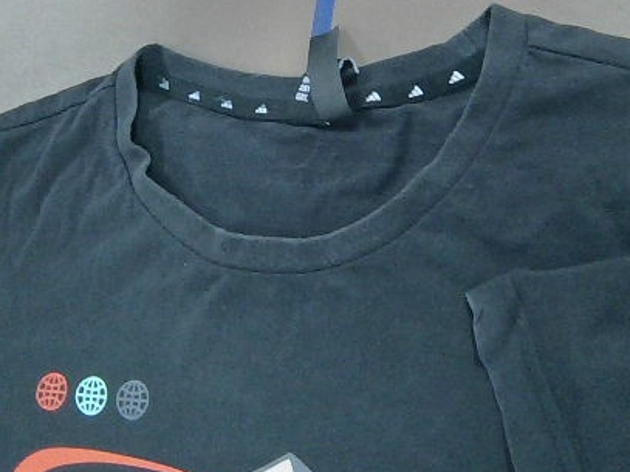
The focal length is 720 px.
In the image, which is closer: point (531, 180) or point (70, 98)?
point (531, 180)

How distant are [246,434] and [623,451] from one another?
0.485 ft

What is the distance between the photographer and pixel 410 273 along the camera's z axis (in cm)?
30.3

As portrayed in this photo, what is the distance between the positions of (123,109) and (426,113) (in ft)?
0.519

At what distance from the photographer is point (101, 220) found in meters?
0.363

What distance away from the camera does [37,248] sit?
0.374 m

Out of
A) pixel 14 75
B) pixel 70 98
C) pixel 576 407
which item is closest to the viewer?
pixel 576 407

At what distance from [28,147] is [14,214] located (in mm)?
38

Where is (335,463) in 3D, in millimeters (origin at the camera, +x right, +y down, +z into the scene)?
(8, 91, 295)

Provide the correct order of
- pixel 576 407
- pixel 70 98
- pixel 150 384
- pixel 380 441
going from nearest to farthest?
pixel 576 407, pixel 380 441, pixel 150 384, pixel 70 98

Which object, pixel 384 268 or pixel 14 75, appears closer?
pixel 384 268

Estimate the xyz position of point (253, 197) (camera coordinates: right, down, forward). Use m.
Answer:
(-0.029, -0.018, 0.337)

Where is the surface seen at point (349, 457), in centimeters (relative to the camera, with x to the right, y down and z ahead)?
(1.4, 8.9, 29.4)

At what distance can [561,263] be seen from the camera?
0.927ft

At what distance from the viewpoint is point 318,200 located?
325 millimetres

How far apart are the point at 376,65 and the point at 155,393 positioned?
18.1cm

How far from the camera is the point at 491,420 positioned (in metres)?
0.279

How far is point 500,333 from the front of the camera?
0.279 m

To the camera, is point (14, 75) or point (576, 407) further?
point (14, 75)

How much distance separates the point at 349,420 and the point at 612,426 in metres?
0.100

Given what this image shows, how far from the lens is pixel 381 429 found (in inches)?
11.50

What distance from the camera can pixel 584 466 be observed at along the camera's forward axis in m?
0.254

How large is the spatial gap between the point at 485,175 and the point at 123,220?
17.8cm
